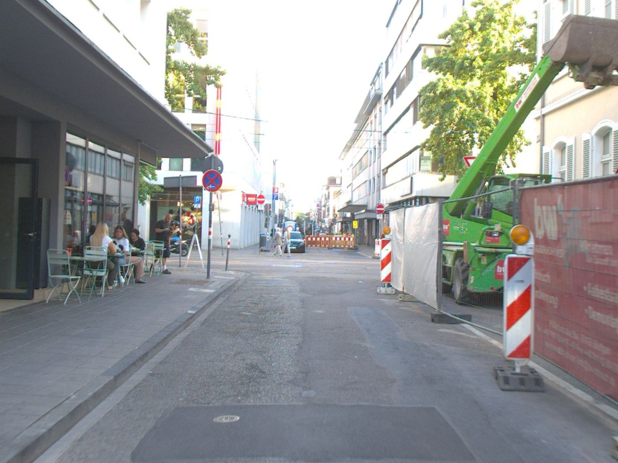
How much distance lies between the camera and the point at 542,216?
7.64 meters

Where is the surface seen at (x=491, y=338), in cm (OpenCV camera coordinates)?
(266, 148, 1033)

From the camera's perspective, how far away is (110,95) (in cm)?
1218

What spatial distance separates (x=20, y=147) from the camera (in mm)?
12637

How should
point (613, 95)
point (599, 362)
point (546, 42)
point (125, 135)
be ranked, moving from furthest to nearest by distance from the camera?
point (125, 135)
point (613, 95)
point (546, 42)
point (599, 362)

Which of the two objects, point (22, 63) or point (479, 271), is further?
point (479, 271)

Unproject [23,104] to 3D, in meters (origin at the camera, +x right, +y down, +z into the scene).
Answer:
(-4.54, -1.92, 11.33)

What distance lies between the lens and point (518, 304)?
735 centimetres

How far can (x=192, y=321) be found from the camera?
37.8ft

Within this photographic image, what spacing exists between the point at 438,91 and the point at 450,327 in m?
27.7

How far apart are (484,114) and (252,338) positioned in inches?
1230

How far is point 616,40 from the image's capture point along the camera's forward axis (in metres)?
12.9

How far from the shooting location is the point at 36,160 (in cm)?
1305

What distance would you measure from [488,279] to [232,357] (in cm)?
786

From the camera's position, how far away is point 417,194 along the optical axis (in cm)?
4467

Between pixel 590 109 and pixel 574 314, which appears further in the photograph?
pixel 590 109

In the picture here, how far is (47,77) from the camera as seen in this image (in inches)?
433

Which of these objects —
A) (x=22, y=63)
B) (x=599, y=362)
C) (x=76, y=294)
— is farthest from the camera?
(x=76, y=294)

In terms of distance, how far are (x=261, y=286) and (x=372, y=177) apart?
5432 centimetres

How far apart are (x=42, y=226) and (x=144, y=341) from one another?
4837 millimetres

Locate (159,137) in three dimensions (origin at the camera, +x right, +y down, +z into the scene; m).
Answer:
(-3.76, -2.26, 17.84)

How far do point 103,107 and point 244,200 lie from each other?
1462 inches

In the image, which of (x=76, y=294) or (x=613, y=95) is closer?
(x=76, y=294)
